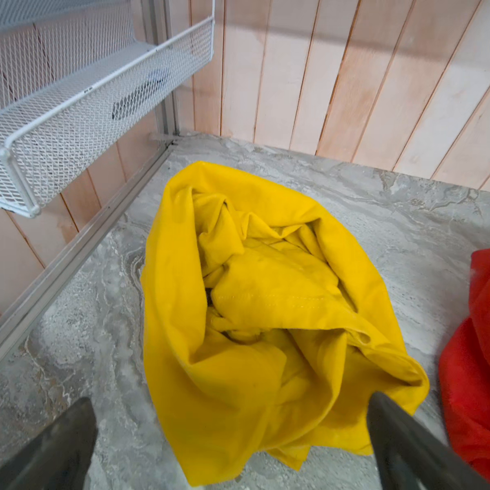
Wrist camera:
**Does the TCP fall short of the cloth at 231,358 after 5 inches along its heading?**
No

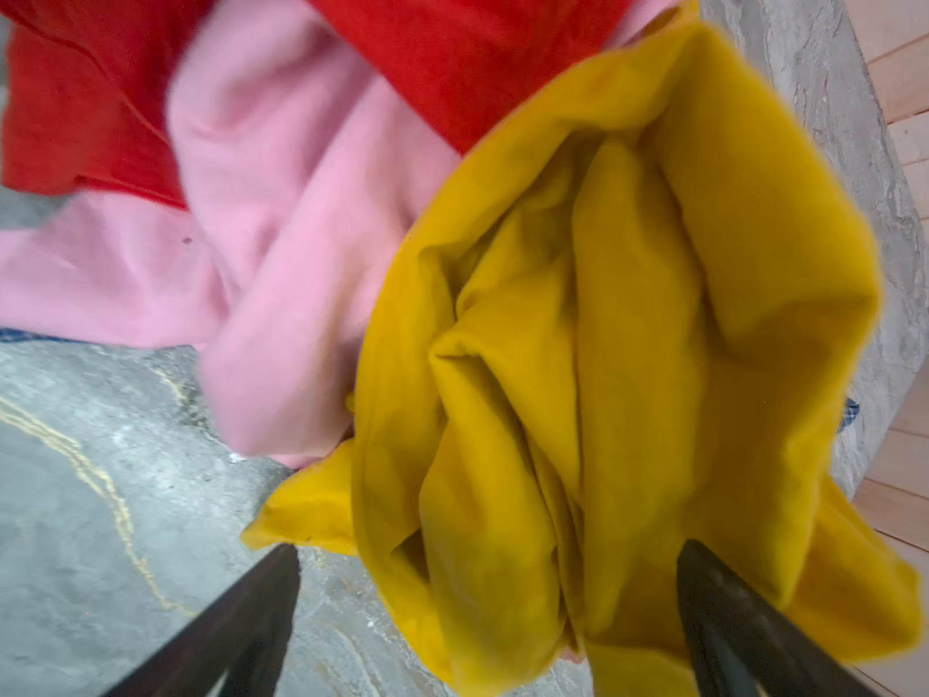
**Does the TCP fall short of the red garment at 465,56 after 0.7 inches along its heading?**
Yes

